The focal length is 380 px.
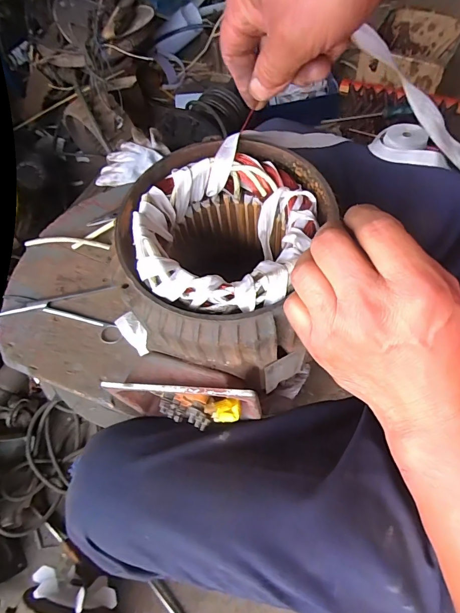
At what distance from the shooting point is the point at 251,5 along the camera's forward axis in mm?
217

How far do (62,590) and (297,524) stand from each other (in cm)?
47.3

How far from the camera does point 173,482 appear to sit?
30.4 centimetres

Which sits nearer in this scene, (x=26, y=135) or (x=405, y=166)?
(x=405, y=166)

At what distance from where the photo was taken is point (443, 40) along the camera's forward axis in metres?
0.895

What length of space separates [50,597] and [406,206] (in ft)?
2.298

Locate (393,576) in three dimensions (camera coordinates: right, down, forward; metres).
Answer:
(0.122, 0.201, 0.282)

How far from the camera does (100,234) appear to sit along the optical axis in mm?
538

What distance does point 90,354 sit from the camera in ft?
1.539

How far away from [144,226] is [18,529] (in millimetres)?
681

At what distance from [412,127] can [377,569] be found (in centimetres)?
80.2

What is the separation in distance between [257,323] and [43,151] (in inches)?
44.65

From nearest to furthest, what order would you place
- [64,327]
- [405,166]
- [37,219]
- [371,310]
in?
[371,310] → [405,166] → [64,327] → [37,219]

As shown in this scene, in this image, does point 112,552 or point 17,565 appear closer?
point 112,552

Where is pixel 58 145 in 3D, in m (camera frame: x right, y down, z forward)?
(-0.491, -0.462, 1.086)

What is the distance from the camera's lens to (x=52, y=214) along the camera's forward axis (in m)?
0.923

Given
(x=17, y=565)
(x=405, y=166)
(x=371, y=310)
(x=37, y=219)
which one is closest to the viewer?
(x=371, y=310)

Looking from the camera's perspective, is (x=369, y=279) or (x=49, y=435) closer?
(x=369, y=279)

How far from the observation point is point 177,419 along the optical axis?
346 mm

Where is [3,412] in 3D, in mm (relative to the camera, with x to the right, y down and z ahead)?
(-447, 210, 748)

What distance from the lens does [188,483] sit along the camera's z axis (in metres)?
0.305

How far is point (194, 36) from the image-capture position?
3.825ft

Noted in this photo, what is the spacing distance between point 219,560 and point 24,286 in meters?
0.419
